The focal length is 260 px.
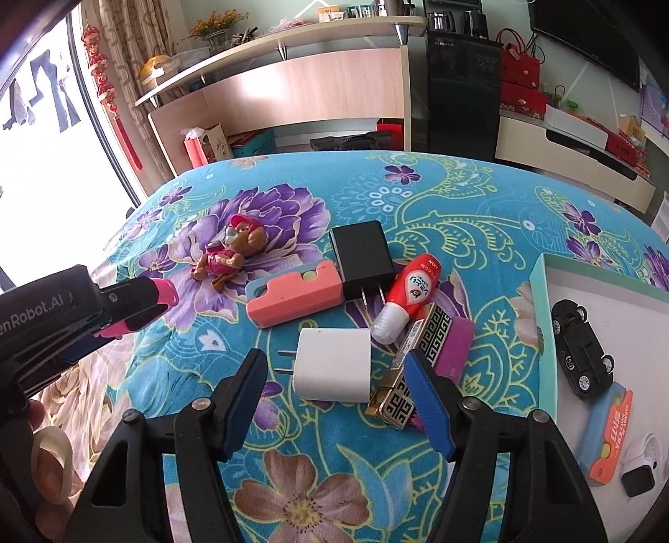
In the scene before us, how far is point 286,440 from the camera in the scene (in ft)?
0.421

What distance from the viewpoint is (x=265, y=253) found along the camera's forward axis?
23.6 centimetres

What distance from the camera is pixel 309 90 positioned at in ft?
3.435

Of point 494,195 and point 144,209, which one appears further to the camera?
point 144,209

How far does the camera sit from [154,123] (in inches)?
34.66

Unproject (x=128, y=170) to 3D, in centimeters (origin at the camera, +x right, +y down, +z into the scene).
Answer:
(-114.8, -65.7, 98.4)

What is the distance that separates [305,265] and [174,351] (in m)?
0.129

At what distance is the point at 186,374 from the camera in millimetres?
161

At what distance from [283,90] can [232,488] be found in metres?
1.540

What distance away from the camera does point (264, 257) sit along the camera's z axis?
0.231 m

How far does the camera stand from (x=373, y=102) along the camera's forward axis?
1.045 meters

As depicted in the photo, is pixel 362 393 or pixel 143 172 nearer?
pixel 362 393

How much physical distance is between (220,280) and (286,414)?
0.132m

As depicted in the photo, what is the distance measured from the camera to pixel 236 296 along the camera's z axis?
0.674 ft

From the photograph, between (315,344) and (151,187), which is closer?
(315,344)

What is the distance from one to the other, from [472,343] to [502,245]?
0.353 feet

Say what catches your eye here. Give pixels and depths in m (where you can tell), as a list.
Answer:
- black toy car (583, 355)
- red-and-white tube (407, 298): 0.163 m
- white charger (333, 364): 0.133 m
- teal-rimmed white box (543, 326): 0.127 m
- black charger (362, 255): 0.180 m
- pink-orange case (292, 292): 0.173 m

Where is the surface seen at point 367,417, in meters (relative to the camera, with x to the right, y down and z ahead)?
(0.020, 0.075, 0.134)
